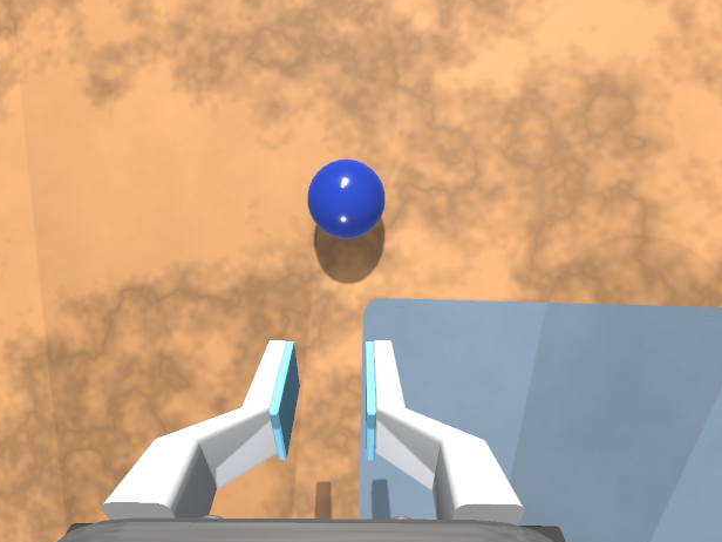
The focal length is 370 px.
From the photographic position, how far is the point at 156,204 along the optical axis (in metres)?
0.235

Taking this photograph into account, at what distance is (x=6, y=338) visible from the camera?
0.791 feet

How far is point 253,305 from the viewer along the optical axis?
0.227m

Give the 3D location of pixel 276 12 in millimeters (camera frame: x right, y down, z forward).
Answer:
(-54, -165, 233)

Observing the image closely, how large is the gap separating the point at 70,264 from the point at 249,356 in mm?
135

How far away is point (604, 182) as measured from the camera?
211mm

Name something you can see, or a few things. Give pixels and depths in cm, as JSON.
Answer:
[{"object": "ball", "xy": [346, 198], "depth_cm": 18.1}]

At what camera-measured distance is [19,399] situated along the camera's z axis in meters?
0.239

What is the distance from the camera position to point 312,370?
0.222 m

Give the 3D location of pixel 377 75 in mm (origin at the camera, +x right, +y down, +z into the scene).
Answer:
(10, -120, 225)

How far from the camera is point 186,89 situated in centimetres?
23.6

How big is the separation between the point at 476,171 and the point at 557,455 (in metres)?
0.168

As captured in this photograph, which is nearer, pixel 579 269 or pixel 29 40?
pixel 579 269

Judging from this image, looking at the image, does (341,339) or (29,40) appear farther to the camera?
(29,40)

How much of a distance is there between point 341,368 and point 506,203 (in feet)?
0.453

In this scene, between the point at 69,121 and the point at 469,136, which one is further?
the point at 69,121

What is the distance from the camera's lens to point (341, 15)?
0.751 feet

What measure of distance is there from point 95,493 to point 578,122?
372mm
